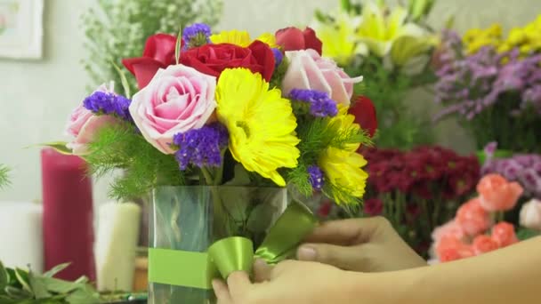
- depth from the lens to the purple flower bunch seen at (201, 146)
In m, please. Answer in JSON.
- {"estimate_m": 0.906}
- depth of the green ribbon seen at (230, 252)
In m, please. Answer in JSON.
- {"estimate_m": 0.942}
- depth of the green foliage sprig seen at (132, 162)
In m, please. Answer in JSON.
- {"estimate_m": 0.963}
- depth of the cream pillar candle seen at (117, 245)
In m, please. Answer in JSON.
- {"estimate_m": 1.329}
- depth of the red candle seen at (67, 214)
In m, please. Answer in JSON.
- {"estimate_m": 1.338}
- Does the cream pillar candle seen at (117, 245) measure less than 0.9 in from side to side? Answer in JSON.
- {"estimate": false}
